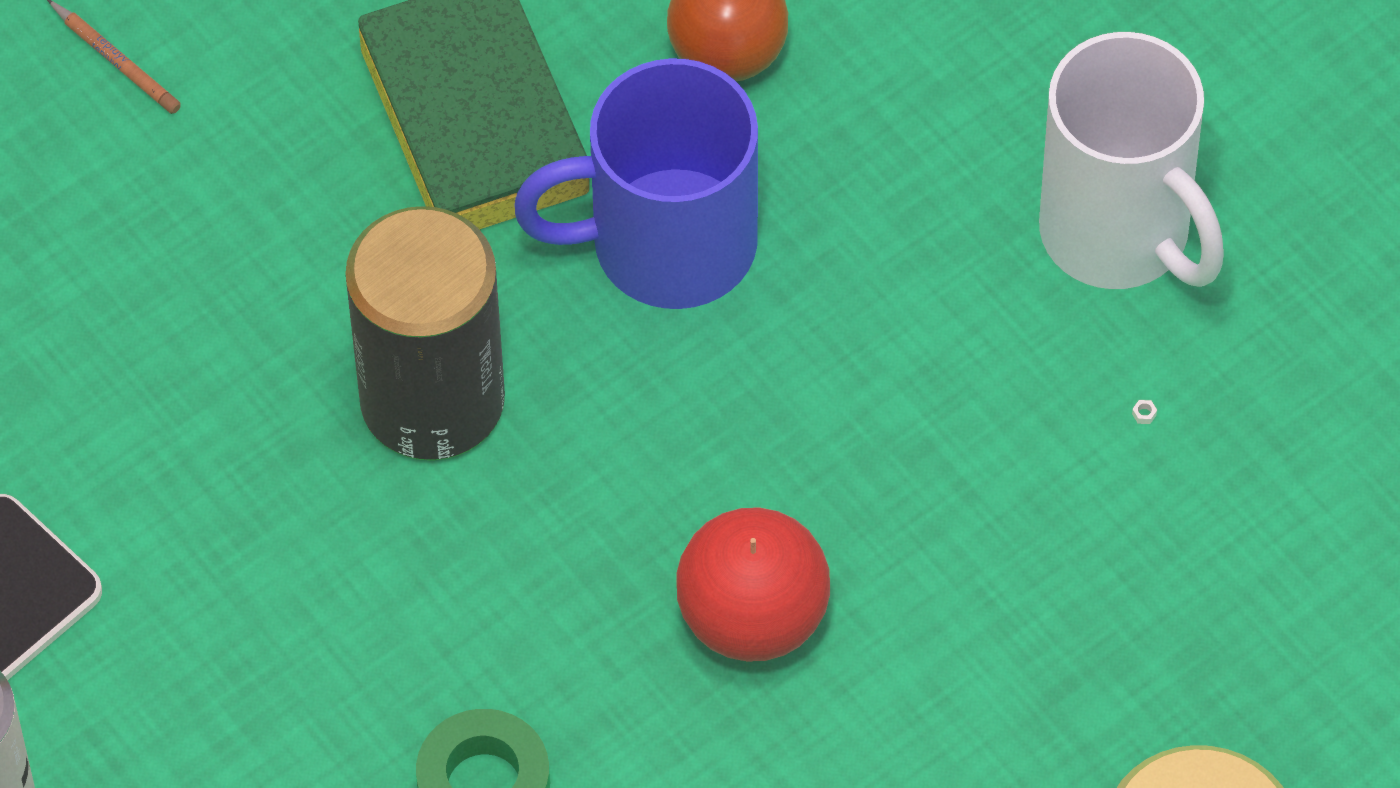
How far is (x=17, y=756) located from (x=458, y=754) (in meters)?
0.209

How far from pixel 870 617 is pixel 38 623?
0.371 meters

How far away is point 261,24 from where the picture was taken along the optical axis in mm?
2978

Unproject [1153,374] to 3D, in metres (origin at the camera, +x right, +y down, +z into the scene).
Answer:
(0.207, -0.009, 2.883)

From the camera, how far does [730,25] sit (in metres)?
2.915

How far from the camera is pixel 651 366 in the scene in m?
2.887

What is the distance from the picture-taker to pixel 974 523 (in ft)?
9.338

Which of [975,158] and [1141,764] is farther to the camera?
[975,158]

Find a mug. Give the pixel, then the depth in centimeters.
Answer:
[663, 185], 292.9 centimeters

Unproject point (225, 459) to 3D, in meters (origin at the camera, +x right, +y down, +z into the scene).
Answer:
(-0.215, 0.030, 2.865)

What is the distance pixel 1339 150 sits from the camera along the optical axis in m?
2.940

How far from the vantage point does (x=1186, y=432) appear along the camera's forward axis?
2868 mm

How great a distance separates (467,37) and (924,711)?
0.395 meters

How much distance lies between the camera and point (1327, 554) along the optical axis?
283.7cm

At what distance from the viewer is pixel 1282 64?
2.963m

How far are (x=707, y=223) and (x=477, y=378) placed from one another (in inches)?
4.99
